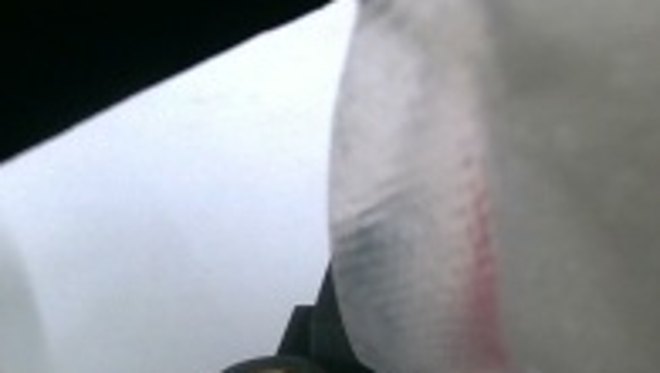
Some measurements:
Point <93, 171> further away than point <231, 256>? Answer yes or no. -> yes
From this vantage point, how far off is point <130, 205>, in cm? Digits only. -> 36.3
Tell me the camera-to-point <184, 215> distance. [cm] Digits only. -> 34.7
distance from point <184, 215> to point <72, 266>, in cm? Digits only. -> 5.3
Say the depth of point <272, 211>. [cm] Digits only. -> 33.0
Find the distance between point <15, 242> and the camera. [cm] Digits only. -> 36.9
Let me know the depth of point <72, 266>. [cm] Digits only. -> 34.6
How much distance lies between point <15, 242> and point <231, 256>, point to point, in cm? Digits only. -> 11.7
